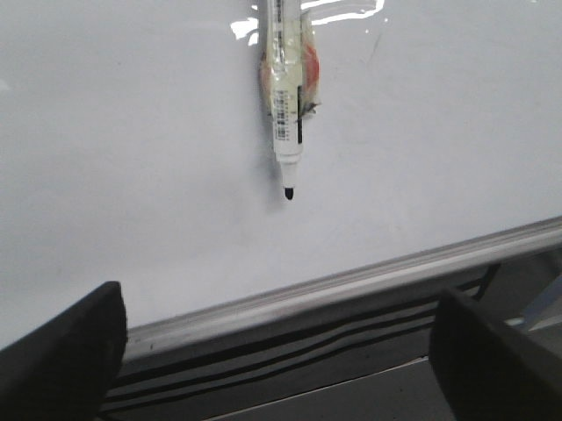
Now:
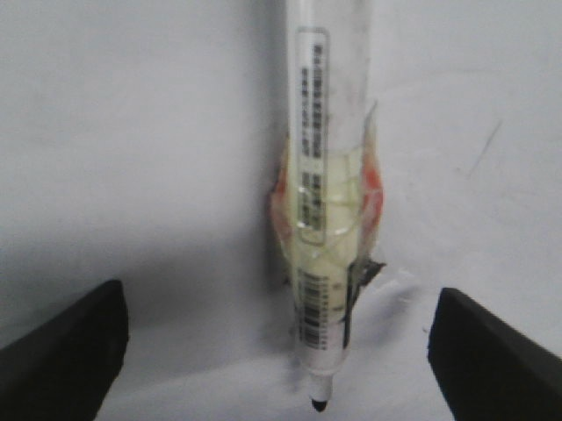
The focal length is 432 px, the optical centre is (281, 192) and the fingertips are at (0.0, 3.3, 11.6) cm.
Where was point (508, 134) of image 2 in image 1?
[387, 41]
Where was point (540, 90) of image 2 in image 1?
[401, 16]
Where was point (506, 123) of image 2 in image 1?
[384, 34]
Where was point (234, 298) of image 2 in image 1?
[240, 137]
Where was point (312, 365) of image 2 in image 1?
[282, 153]
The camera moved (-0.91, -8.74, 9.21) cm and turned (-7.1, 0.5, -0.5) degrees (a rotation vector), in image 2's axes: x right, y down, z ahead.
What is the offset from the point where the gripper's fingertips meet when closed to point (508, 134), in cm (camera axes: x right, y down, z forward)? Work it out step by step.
In image 1: (387, 41)
Lens distortion: small
Without the rotation = (387, 41) rotated by (7.1, -0.5, 0.5) degrees = (390, -21)
Shift in y = -21 - 134 = -155 px
Pixels from centre = -21 - 192 = -213 px
Depth = (focal length * move down - pixels from centre * move ahead) / shift = (432 * (-8.74) - (-213) * 9.21) / (-155) = (-3775.68 - (-1961.73)) / (-155) = -1813.95 / (-155) = 11.7 cm
Right of the camera = (x - centre x) * depth / focal length = (508 - 281) * 11.7 / 432 = 6.1 cm
Down from the camera = (y - centre y) * depth / focal length = (134 - 192) * 11.7 / 432 = -1.6 cm
From the fingertips = (right, down, depth) - fingertips = (6.1, -1.6, 11.7) - (0.0, 3.3, 11.6) = (6.1, -4.9, 0.1) cm
If I closed now, would that point be between the fingertips? no
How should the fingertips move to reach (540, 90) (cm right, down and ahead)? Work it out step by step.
In image 1: (401, 16)
Lens distortion: small
Without the rotation = (401, 16) rotated by (7.1, -0.5, 0.5) degrees = (406, -48)
Shift in y = -48 - 90 = -138 px
Pixels from centre = -48 - 192 = -240 px
Depth = (focal length * move down - pixels from centre * move ahead) / shift = (432 * (-8.74) - (-240) * 9.21) / (-138) = (-3775.68 - (-2210.4)) / (-138) = -1565.28 / (-138) = 11.3 cm
Right of the camera = (x - centre x) * depth / focal length = (540 - 281) * 11.3 / 432 = 6.8 cm
Down from the camera = (y - centre y) * depth / focal length = (90 - 192) * 11.3 / 432 = -2.7 cm
From the fingertips = (right, down, depth) - fingertips = (6.8, -2.7, 11.3) - (0.0, 3.3, 11.6) = (6.8, -6.0, -0.3) cm
If I closed now, would that point be between the fingertips? no
